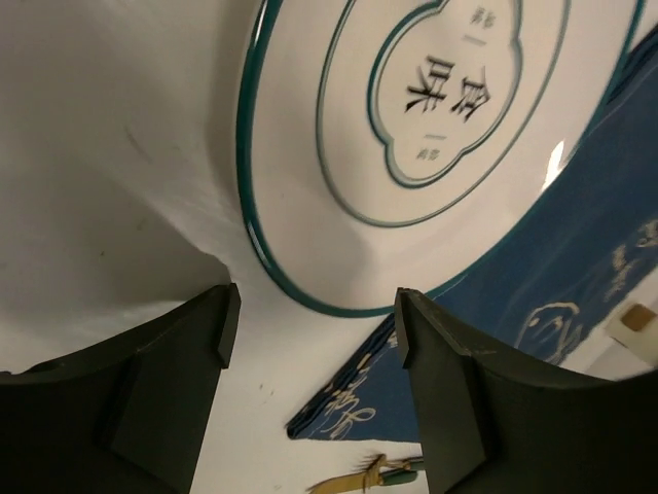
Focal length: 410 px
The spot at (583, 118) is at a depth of 21.6 cm.
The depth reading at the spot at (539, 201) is 24.0 cm.
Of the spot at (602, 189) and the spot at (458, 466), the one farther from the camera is the spot at (602, 189).
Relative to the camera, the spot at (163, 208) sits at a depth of 11.7 cm.
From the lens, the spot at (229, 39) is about 9.9 cm away.
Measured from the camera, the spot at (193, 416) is 11.3 cm away.
